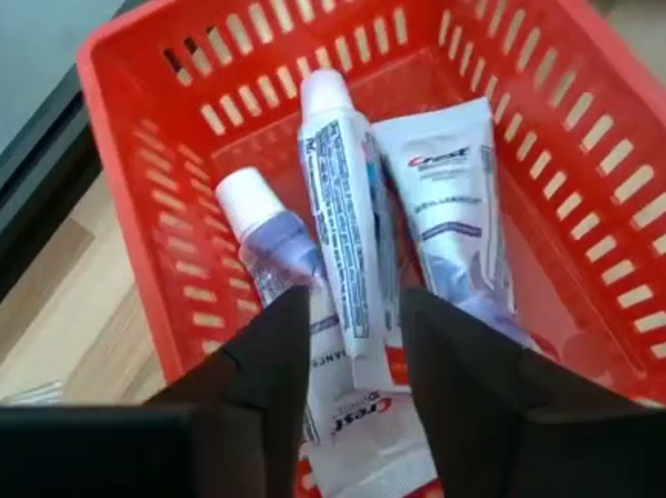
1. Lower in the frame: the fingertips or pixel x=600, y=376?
In the frame, pixel x=600, y=376 appears lower than the fingertips.
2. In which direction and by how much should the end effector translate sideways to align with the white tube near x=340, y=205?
Lining my fingers up with the white tube near x=340, y=205 takes a sideways move of 0.1 inches left.
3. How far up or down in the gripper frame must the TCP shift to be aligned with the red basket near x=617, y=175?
The vertical component of the red basket near x=617, y=175's offset from the gripper axis, in the wrist image, is 1.1 inches up.
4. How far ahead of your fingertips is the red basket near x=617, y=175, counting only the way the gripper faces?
Looking down the gripper's axis, the fingertips are behind the red basket near x=617, y=175 by 0.5 inches.
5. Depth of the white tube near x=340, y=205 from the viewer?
The depth of the white tube near x=340, y=205 is 5.3 inches.
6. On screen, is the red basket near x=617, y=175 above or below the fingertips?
The red basket near x=617, y=175 appears above the fingertips in the image.
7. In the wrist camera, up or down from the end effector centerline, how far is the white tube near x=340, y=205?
In gripper coordinates, the vertical delta from the gripper's pointing axis to the white tube near x=340, y=205 is 0.6 inches up.
